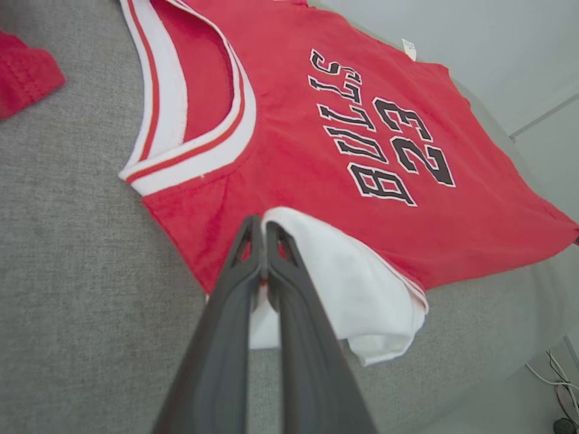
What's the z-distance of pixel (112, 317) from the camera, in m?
about 0.095 m
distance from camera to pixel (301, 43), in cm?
about 22.3 cm
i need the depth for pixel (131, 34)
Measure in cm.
about 14.1 cm
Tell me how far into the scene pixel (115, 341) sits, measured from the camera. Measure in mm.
about 94 mm
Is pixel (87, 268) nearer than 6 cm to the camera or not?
no
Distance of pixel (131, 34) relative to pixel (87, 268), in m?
about 0.123 m
